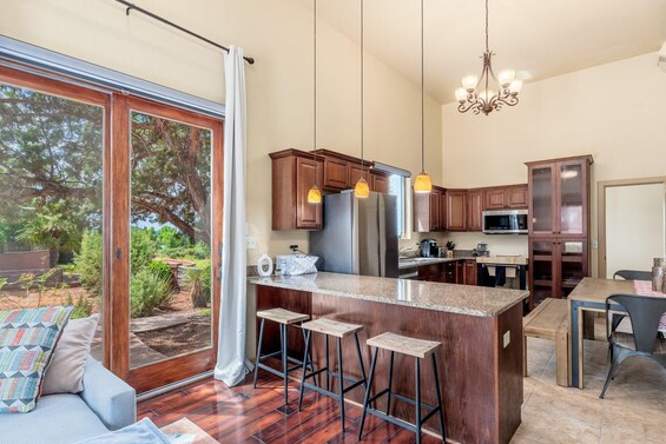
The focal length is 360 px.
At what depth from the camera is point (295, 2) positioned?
4.09 metres

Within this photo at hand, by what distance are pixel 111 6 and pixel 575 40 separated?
544 centimetres

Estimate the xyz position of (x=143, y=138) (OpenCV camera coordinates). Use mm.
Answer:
(-1559, -689, 2963)

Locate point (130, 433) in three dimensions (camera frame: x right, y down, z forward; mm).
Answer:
(-639, 670, 1134)

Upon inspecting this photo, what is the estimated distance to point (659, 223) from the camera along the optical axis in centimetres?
504

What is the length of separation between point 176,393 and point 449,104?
21.9 feet

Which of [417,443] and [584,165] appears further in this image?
[584,165]

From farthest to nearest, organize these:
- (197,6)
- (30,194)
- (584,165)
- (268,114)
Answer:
(584,165) > (268,114) > (197,6) > (30,194)

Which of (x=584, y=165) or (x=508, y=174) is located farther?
(x=508, y=174)

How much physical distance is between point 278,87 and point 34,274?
2734 millimetres

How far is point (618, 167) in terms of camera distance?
5372 mm

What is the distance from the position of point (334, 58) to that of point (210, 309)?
3403mm

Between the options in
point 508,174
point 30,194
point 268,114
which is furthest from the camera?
point 508,174

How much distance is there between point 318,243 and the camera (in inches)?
160

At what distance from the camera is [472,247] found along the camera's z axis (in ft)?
22.4

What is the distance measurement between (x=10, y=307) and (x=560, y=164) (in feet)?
21.4

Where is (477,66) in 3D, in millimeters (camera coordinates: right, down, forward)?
(2266, -2425, 5532)

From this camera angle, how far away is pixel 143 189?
2.95 metres

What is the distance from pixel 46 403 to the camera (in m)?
1.70

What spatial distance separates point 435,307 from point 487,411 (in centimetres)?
67

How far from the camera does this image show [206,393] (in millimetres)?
2928

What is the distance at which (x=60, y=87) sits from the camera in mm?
2528
